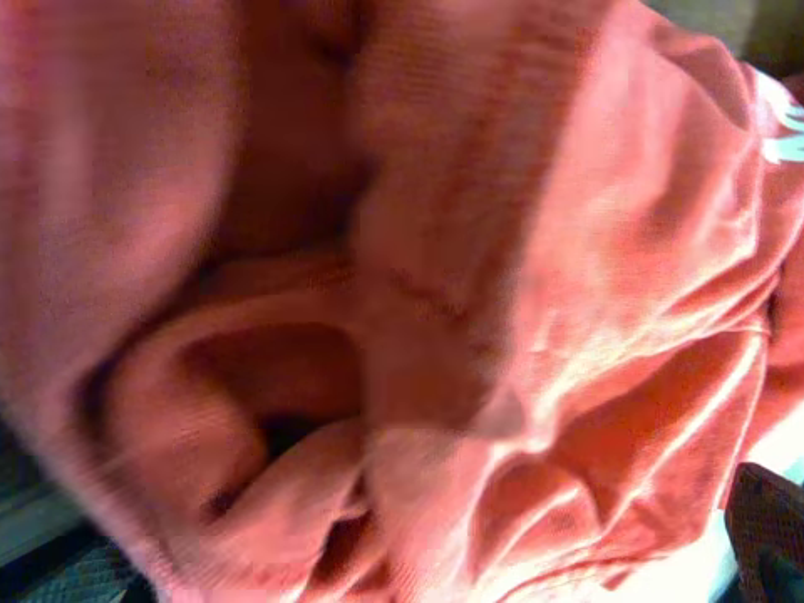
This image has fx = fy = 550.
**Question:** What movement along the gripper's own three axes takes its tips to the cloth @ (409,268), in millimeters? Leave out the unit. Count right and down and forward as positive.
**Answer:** (-8, -42, 2)

